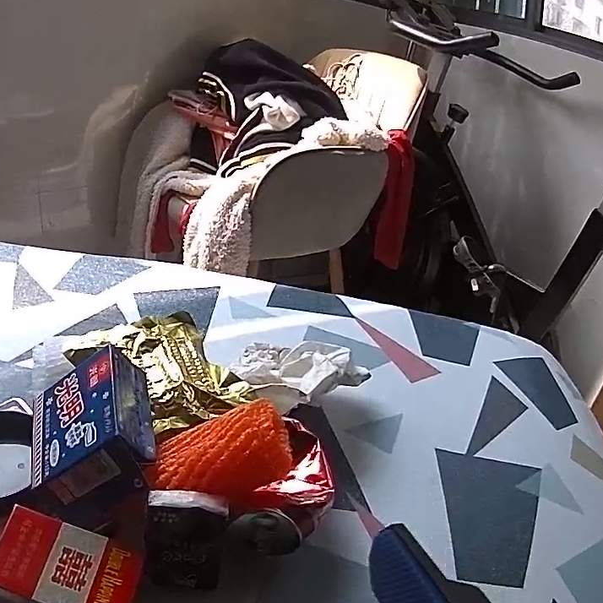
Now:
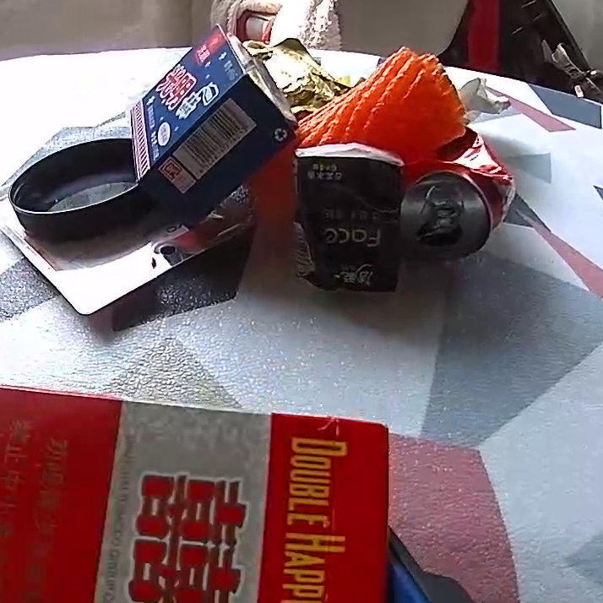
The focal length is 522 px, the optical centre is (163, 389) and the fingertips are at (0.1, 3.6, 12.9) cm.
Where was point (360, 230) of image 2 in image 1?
[190, 554]
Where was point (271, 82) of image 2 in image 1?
[141, 414]
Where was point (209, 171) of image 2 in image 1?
[85, 494]
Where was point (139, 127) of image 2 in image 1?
[38, 429]
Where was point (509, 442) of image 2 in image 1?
out of view
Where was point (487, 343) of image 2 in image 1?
out of view
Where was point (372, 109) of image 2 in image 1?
[212, 466]
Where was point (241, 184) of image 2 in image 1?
[107, 510]
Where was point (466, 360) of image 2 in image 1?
out of view
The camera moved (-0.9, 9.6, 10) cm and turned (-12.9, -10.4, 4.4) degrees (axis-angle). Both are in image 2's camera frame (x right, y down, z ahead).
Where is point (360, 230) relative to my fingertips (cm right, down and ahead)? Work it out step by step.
Same point in image 1: (190, 554)
Lens distortion: too large to triangulate
Depth ≈ 21.0 cm
Right of the camera ≈ 8.7 cm
Down from the camera ≈ -6.9 cm
Offset = (right, down, depth) − fingertips = (8.7, -6.9, 21.0) − (0.1, 3.6, 12.9) = (8.6, -10.5, 8.1) cm
Would closing now pinch that exact spot? no
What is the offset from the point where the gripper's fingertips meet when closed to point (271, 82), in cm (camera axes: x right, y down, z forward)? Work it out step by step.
Same point in image 1: (141, 414)
Lens distortion: too large to triangulate
Depth ≈ 22.8 cm
Right of the camera ≈ 5.5 cm
Down from the camera ≈ -15.6 cm
Offset = (right, down, depth) − fingertips = (5.5, -15.6, 22.8) − (0.1, 3.6, 12.9) = (5.4, -19.2, 9.9) cm
Would closing now pinch that exact spot? no
